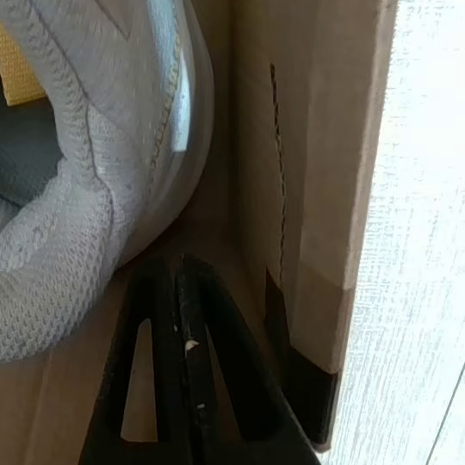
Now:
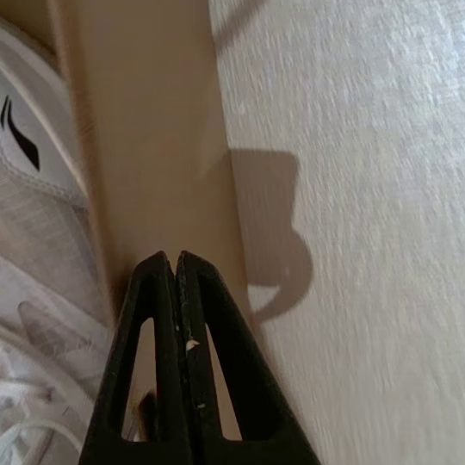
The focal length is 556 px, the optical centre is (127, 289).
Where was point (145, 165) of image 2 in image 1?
out of view
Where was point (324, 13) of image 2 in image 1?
out of view
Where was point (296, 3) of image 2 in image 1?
out of view
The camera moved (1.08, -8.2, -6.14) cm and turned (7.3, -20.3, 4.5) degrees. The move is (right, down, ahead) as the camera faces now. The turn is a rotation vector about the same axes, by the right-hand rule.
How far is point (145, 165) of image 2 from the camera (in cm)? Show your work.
Match in image 1: out of view, so can't triangulate
Depth ≈ 15.1 cm
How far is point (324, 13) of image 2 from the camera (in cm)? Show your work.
Match in image 1: out of view, so can't triangulate
Depth ≈ 18.4 cm
